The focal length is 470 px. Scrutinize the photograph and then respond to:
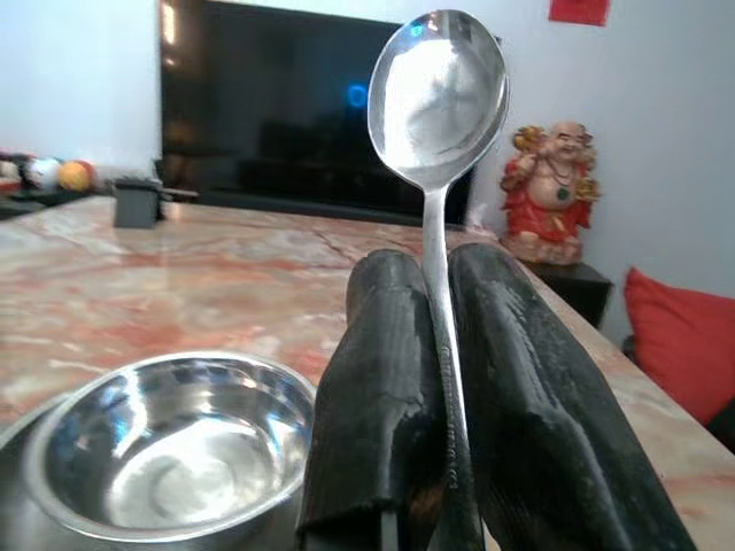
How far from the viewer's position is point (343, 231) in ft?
2.94

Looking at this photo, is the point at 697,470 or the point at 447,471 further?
the point at 697,470

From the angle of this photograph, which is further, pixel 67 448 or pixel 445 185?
pixel 67 448

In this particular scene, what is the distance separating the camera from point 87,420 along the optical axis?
25.2 cm

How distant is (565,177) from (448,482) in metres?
1.54

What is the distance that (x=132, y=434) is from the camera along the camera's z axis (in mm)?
264

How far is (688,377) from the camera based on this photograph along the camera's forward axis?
81.9 centimetres

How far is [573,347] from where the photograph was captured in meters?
0.07

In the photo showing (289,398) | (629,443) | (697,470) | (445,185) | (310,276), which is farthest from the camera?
(310,276)

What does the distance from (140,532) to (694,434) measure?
1.364 feet

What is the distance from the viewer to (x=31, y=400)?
1.073 ft

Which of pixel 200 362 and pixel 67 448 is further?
pixel 200 362

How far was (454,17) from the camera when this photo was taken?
122 millimetres

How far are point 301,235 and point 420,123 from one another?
715mm

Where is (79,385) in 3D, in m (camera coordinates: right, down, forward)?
(-0.215, 0.085, 0.348)

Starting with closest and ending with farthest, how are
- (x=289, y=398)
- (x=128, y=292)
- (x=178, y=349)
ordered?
(x=289, y=398), (x=178, y=349), (x=128, y=292)

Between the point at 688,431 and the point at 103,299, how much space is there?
571 mm

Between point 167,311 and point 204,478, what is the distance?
0.865 ft

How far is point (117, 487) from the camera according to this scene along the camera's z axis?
0.24 m

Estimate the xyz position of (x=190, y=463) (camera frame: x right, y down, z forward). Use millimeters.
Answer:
(-100, 108, 263)

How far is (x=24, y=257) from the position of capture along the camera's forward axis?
589mm

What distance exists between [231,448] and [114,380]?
0.260ft

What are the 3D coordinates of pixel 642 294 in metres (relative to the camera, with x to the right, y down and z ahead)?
(0.569, 0.047, 0.957)
